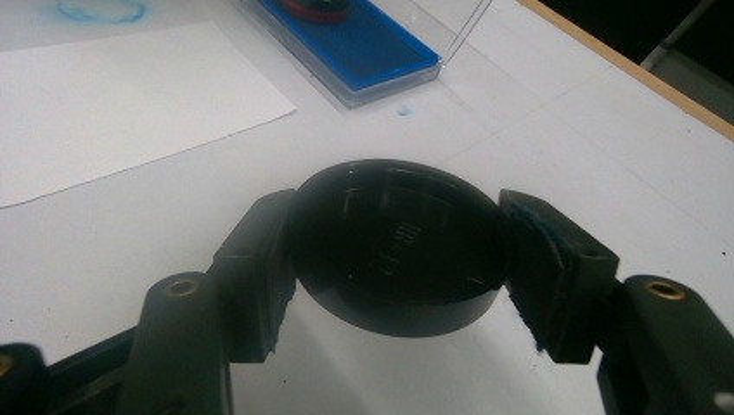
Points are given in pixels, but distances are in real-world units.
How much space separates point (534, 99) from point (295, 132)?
7.85 inches

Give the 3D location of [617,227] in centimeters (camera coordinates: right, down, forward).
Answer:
(15.4, 1.3, 23.0)

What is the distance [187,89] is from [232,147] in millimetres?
53

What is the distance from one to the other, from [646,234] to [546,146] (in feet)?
0.273

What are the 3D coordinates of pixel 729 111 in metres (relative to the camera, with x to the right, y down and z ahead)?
(1.243, -0.328, 1.282)

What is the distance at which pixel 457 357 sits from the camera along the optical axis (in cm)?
15.7

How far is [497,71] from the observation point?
314 mm

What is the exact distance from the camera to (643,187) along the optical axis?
262 mm

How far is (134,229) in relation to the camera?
6.22 inches

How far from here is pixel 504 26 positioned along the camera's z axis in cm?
37.1

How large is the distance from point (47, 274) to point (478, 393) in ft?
0.563

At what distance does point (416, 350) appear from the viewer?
15.5 centimetres

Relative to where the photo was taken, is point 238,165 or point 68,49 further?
point 68,49

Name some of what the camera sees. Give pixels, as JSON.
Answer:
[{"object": "black round cap", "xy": [399, 234]}]

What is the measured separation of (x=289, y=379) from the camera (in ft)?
0.450

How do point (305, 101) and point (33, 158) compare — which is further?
point (305, 101)

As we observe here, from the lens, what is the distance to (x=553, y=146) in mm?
267
